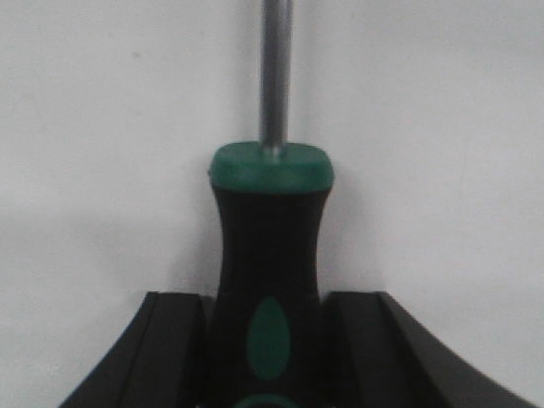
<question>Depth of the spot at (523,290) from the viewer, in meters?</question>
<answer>0.121 meters</answer>
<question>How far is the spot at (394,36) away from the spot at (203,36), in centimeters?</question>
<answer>4.1 centimeters</answer>
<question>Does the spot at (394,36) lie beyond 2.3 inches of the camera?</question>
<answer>yep</answer>
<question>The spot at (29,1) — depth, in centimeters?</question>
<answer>10.3 centimeters</answer>
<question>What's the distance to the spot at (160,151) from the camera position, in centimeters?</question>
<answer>11.1 centimeters</answer>
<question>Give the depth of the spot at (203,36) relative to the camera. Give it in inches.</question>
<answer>4.1 inches</answer>
